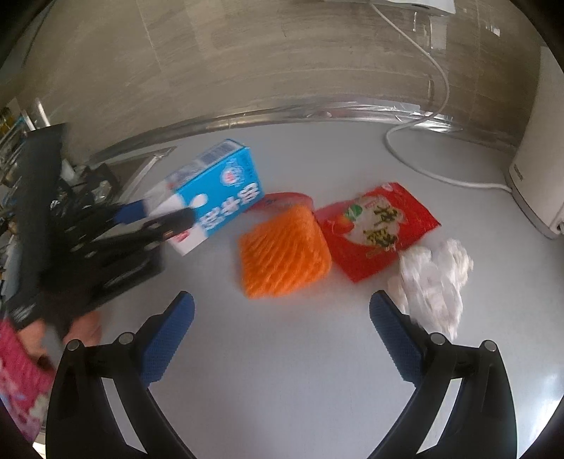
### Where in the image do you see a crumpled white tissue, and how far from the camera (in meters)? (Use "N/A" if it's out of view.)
(434,279), 0.112 m

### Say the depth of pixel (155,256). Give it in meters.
About 0.105 m

